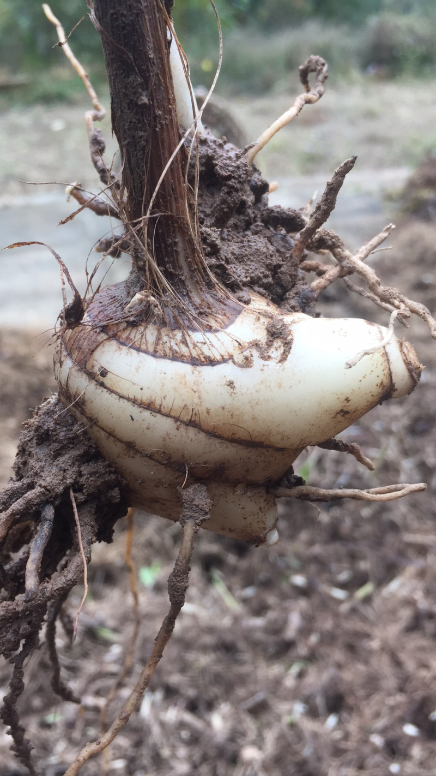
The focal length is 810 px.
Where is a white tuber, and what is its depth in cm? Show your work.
Location: (226, 401)
Edge pixels: (77, 417), (418, 376)
Apparent size = √((418 − 77)² + (417 − 376)²) = 343 px
True size ≈ 8.0 cm
Depth = focal length × true size ÷ apparent size = 810 × 8.0 ÷ 343 = 18.9 cm
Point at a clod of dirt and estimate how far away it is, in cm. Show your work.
Location: (247, 230)
Edge pixels: (200, 135), (289, 310)
Apparent size = √((289 − 200)² + (310 − 135)²) = 196 px
True size ≈ 5.0 cm
Depth = focal length × true size ÷ apparent size = 810 × 5.0 ÷ 196 = 20.7 cm
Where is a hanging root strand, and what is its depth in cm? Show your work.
Location: (89, 115)
Edge pixels: (46, 3), (115, 194)
Apparent size = √((115 − 46)² + (194 − 3)²) = 203 px
True size ≈ 5.4 cm
Depth = focal length × true size ÷ apparent size = 810 × 5.4 ÷ 203 = 21.5 cm
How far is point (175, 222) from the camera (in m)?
0.191
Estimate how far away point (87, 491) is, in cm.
19.2
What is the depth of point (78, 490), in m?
0.194
